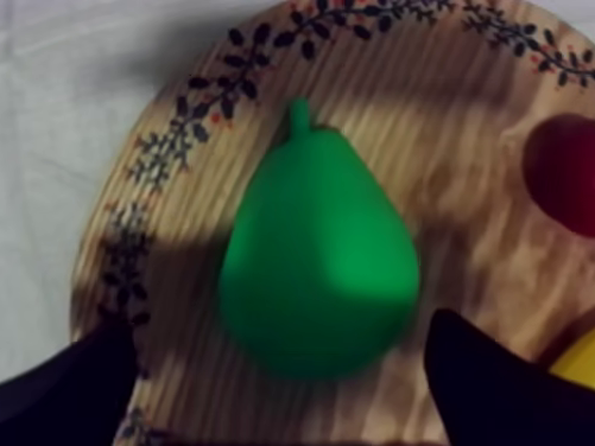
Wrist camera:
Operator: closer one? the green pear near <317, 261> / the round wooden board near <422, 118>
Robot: the green pear
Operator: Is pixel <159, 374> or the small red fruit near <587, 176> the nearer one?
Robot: the small red fruit near <587, 176>
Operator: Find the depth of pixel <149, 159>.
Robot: 6.3 inches
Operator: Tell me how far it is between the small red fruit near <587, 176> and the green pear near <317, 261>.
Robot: 4.1 inches
